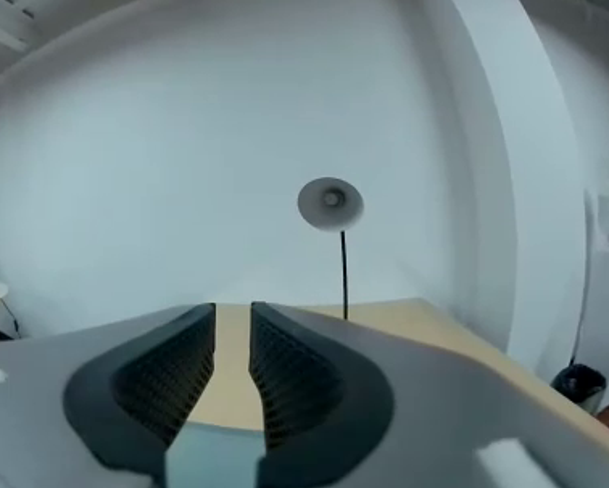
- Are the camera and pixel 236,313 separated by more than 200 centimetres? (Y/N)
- N
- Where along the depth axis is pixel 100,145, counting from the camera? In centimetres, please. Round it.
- around 97 centimetres
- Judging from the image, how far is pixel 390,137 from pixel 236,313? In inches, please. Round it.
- around 41 inches
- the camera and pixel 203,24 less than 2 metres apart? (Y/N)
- Y
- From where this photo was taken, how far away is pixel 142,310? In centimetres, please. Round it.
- around 105 centimetres
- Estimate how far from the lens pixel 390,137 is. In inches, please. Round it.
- around 41 inches
